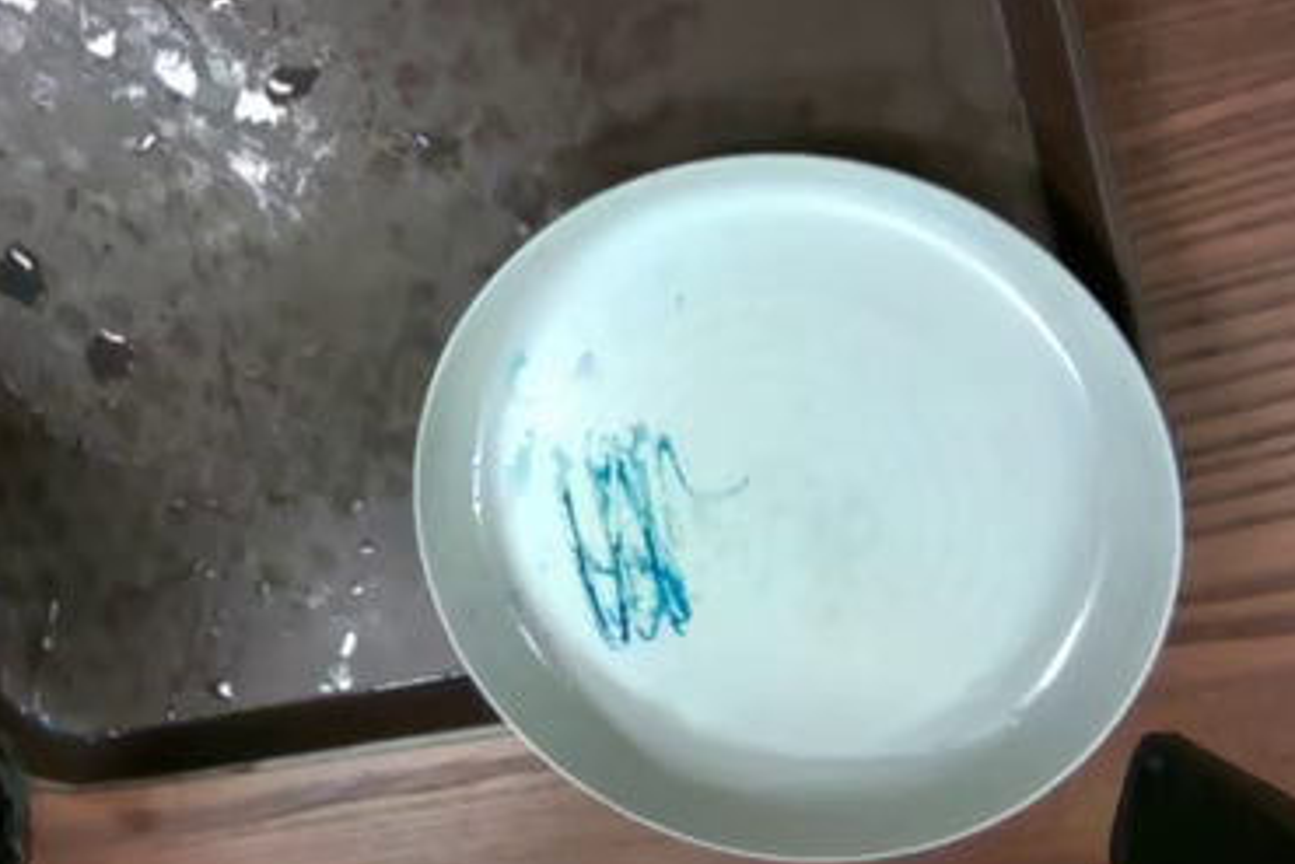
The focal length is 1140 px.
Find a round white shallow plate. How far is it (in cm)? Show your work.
Pixel: (803, 480)
Endpoints: (418, 507), (1177, 507)
Span in pixels = 1177 - 418 = 759 px
True span ~ 19.2 cm
Depth = focal length * true span / span in pixels = 1140 * 19.2 / 759 = 28.8 cm
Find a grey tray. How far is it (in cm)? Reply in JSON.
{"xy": [103, 85], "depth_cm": 31.3}
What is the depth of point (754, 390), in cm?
29.4
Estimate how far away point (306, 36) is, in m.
0.293
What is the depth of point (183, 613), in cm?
37.5
